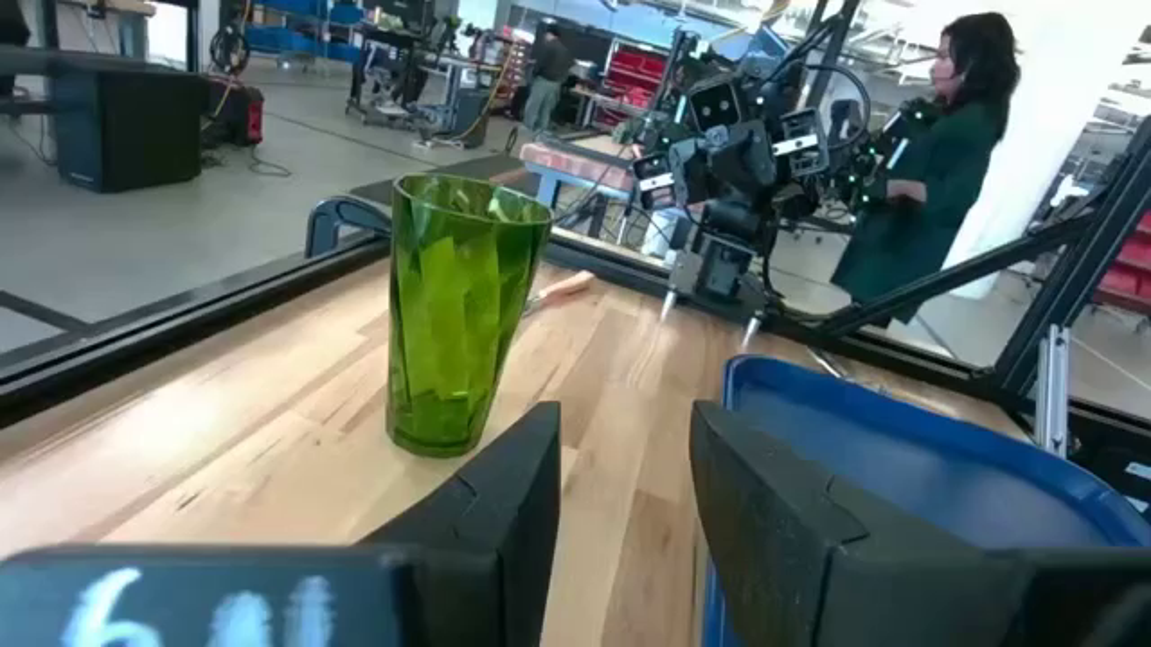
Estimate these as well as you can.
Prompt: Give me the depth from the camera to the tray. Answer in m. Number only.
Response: 0.521

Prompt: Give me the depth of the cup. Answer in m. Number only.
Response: 0.293

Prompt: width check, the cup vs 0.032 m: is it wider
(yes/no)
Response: Yes.

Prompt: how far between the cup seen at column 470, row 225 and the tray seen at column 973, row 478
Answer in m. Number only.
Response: 0.506

